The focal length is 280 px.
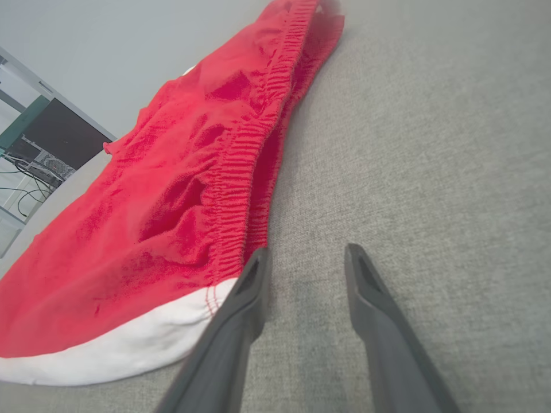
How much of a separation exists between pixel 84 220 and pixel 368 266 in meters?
0.252

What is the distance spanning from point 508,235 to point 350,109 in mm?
99

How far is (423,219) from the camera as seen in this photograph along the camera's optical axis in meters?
0.098

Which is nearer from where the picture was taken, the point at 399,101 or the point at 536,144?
the point at 536,144

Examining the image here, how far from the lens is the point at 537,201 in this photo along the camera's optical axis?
80mm

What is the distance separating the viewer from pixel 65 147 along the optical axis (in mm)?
1430

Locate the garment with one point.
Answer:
[167,218]

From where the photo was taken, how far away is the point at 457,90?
0.387ft

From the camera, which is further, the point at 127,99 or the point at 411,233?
the point at 127,99

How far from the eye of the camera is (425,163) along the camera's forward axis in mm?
109

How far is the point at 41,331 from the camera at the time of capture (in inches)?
7.72

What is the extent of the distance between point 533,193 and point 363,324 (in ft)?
0.228

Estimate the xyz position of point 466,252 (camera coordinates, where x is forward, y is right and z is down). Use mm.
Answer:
(85, 62, 15)

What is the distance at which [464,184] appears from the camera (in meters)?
0.096

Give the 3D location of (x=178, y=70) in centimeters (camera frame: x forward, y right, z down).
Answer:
(75.9, -24.1, -33.8)

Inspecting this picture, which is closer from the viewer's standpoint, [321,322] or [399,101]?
[321,322]

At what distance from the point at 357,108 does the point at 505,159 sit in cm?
7.6

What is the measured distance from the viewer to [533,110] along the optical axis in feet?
0.310
